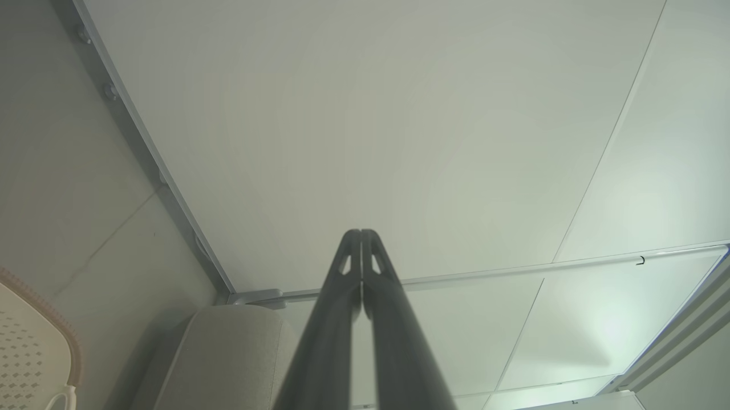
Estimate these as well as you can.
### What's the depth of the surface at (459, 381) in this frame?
151.0 centimeters or so.

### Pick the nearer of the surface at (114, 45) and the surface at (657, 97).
The surface at (114, 45) is closer.

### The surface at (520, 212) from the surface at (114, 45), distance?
The distance is about 104.6 centimeters.

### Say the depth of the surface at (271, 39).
The camera is 52.1 centimeters from the surface at (271, 39).

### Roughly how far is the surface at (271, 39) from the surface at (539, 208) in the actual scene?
Somewhere around 81.5 centimeters.

